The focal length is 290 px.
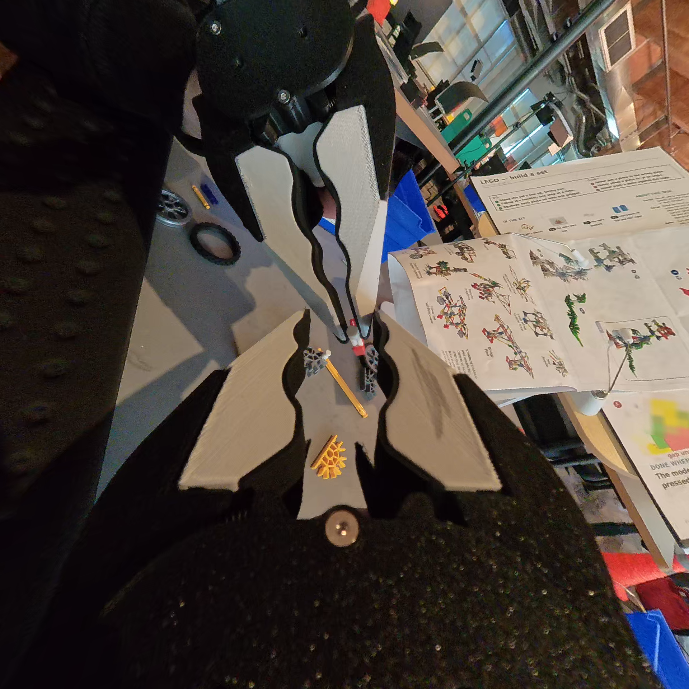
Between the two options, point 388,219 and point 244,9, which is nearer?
point 244,9

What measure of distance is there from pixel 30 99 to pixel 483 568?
34.3cm

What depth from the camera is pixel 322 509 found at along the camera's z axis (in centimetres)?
22.6

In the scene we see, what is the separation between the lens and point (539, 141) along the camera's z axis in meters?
4.306

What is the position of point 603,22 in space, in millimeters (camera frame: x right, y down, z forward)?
(3242, -4033, 3620)

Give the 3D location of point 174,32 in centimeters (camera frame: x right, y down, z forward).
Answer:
(-10.5, -19.3, 17.9)

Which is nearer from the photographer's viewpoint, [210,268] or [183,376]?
[183,376]

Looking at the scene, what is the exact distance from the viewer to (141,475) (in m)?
0.064

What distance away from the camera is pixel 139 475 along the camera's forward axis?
0.208ft

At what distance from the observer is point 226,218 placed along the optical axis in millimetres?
299

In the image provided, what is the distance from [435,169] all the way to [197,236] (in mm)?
1116

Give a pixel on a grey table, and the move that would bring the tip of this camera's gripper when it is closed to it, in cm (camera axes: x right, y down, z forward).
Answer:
(186, 298), offset (-12.6, -2.2, 7.7)

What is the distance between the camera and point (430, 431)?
0.075 meters

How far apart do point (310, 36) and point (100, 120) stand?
20.7cm

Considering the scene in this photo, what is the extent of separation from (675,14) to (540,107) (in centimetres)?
411.5

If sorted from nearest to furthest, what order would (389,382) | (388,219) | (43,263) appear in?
(389,382) < (43,263) < (388,219)

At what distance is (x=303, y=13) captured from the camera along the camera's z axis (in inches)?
4.71

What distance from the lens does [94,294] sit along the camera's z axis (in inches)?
6.63
